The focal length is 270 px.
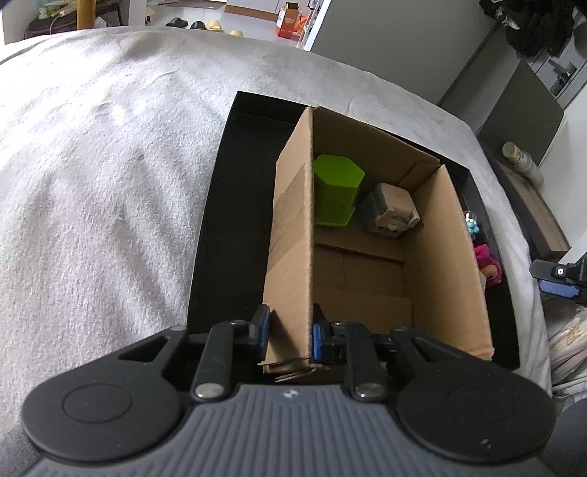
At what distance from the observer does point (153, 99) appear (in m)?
0.323

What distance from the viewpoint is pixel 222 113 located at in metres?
0.342

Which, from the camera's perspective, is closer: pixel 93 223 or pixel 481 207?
pixel 93 223

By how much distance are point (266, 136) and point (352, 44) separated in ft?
4.697

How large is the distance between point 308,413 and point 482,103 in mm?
1739

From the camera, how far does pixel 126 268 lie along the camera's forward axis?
0.660 ft

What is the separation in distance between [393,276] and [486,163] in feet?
1.764

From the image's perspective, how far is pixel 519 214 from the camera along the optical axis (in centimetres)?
53.2

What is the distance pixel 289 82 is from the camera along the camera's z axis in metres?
0.447

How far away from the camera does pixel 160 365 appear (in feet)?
0.216

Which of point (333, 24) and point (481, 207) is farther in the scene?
point (333, 24)

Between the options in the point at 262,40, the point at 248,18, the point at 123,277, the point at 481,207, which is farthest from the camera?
the point at 248,18

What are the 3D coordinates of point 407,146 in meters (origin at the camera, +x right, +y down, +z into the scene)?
(0.109, -0.091, 0.226)

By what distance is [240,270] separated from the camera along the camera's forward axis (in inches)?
8.96

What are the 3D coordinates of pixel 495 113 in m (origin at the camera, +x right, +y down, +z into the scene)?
(0.690, -0.443, 0.644)

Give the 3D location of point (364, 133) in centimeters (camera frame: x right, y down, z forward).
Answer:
(6.5, -9.7, 21.9)

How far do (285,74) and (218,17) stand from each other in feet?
7.446

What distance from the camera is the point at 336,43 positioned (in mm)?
1252

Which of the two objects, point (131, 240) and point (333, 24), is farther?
point (333, 24)

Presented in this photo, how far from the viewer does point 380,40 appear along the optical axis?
3.901 ft

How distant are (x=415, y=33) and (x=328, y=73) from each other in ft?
3.949

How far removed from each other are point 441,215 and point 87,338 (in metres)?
0.332

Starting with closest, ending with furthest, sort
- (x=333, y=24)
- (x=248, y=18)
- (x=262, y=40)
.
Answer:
(x=262, y=40) < (x=333, y=24) < (x=248, y=18)
